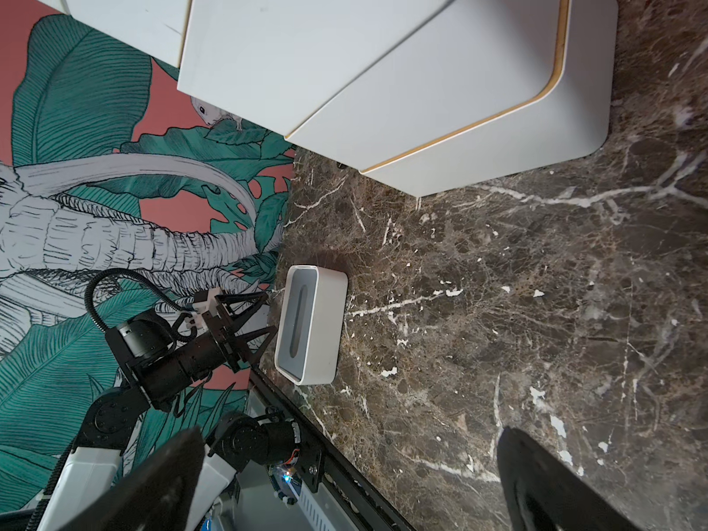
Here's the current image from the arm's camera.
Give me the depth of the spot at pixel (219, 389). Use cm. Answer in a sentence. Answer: The spot at pixel (219, 389) lies at roughly 76.7 cm from the camera.
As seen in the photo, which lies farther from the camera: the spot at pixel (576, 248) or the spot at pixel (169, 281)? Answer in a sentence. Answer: Of the spot at pixel (576, 248) and the spot at pixel (169, 281), the one with the larger depth is the spot at pixel (169, 281).
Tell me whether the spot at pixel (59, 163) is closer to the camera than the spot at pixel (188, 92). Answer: no
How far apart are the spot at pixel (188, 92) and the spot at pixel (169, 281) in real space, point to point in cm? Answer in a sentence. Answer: Taking depth into account, the spot at pixel (188, 92) and the spot at pixel (169, 281) are 57.1 cm apart.
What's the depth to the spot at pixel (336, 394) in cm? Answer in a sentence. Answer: The depth of the spot at pixel (336, 394) is 47.6 cm.
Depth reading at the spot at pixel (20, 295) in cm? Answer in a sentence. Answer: Seen from the camera, the spot at pixel (20, 295) lies at a depth of 54.3 cm.
